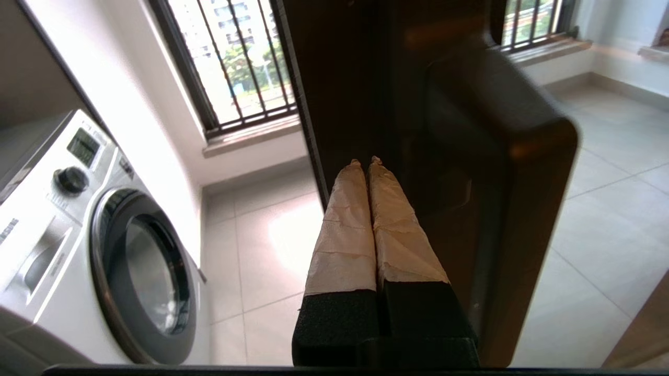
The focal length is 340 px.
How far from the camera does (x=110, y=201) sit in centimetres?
81.5

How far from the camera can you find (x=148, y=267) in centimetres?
92.0

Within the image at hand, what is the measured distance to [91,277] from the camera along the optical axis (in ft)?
2.181

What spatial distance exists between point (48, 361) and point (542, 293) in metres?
1.325

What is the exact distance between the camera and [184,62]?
174.7 cm

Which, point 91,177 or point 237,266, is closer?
point 91,177

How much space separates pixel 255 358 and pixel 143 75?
1.342 m

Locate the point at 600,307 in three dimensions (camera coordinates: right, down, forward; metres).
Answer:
(0.856, 0.371, 1.092)

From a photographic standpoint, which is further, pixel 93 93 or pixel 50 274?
pixel 93 93

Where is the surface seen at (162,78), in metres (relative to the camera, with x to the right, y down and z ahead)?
(-0.832, -0.551, 1.639)

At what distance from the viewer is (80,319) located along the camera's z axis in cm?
59.9

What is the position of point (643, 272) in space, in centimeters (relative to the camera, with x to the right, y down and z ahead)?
(104.3, 27.3, 114.7)

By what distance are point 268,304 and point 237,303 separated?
125 mm

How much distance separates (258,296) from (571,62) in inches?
87.03

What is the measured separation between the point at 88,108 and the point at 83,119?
0.356 ft

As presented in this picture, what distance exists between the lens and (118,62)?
52.82 inches

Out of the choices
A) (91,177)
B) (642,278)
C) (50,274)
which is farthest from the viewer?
(642,278)

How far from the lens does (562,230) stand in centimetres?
133.3

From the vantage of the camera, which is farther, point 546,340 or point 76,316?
point 546,340

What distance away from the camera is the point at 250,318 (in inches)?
48.17

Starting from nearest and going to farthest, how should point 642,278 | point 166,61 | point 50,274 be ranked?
point 50,274
point 642,278
point 166,61

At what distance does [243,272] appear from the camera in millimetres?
1387

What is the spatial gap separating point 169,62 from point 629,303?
6.833ft
